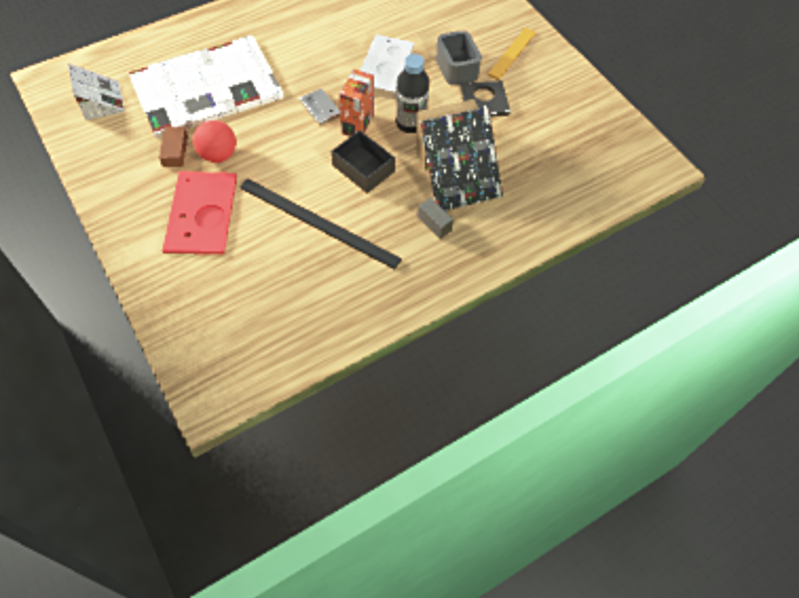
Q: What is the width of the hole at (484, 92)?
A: about 3.7 cm
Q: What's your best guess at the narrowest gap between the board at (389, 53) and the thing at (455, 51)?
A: about 4.3 cm
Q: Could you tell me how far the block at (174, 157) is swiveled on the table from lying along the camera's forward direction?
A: about 3 deg
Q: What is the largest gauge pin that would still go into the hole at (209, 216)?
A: about 4.6 cm
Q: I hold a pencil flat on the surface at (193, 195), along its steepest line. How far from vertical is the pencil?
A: about 89 deg
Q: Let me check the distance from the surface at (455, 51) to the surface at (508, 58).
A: about 9.5 cm
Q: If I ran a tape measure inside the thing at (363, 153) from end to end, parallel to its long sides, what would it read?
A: about 7.6 cm
